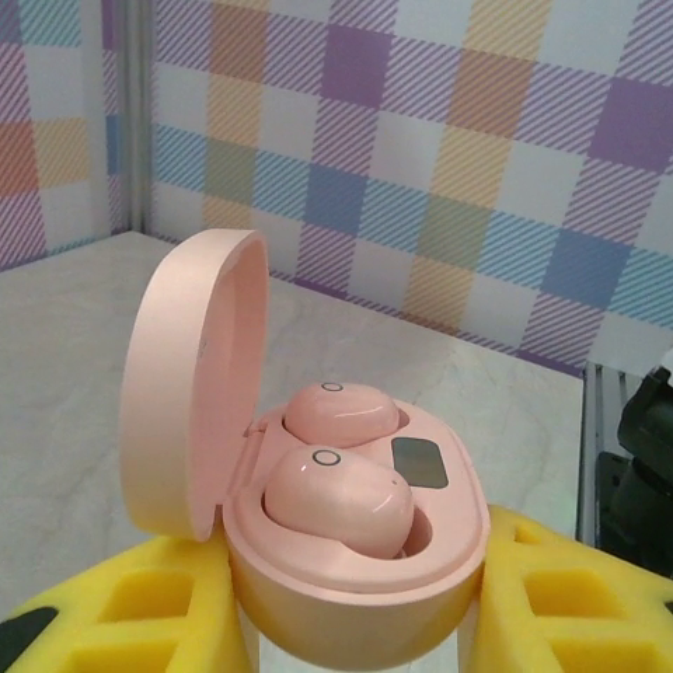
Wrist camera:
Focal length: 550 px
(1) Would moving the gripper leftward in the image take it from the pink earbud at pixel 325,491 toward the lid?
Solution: yes
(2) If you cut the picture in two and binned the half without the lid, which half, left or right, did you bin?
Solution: right
